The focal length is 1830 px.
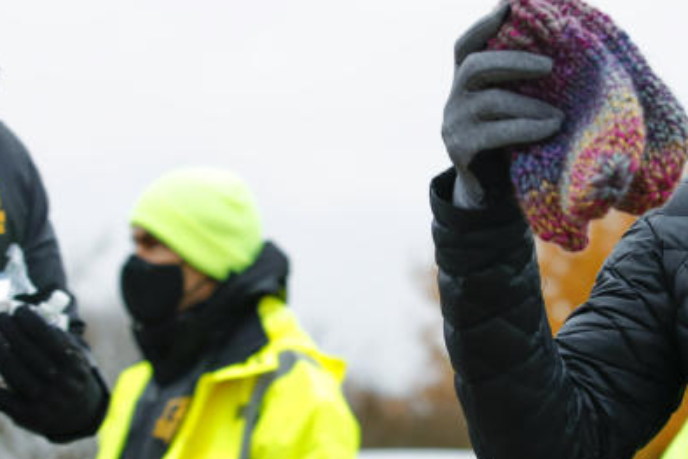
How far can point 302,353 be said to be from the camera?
14.8 ft

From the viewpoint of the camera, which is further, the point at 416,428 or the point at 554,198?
the point at 416,428

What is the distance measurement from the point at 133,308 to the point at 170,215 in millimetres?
255

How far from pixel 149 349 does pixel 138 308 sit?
110 mm

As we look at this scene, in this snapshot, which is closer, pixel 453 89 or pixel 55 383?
pixel 453 89

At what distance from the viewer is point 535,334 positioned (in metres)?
2.36

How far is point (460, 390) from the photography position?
96.3 inches

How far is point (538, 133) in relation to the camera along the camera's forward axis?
221 centimetres

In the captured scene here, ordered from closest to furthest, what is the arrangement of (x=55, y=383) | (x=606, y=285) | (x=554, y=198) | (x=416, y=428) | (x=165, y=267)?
(x=554, y=198) → (x=606, y=285) → (x=55, y=383) → (x=165, y=267) → (x=416, y=428)

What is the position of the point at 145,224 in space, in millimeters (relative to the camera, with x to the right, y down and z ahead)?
(-513, -13, 4751)

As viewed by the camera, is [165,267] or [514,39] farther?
[165,267]

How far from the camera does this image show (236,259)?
15.4 feet

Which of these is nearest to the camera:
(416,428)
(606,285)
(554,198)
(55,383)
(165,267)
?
(554,198)

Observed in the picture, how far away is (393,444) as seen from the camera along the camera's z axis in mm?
28700

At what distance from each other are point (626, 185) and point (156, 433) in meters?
2.40

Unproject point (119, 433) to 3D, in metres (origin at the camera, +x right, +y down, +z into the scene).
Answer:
(-0.57, 0.52, 4.63)

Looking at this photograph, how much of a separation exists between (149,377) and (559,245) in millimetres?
2646

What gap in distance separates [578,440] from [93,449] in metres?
20.2

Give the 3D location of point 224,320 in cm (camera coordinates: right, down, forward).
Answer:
(-30, 23, 459)

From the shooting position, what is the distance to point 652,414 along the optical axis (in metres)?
2.65

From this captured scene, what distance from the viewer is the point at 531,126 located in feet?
7.25

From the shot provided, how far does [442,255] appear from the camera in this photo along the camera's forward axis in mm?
2334

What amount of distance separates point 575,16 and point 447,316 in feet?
1.37
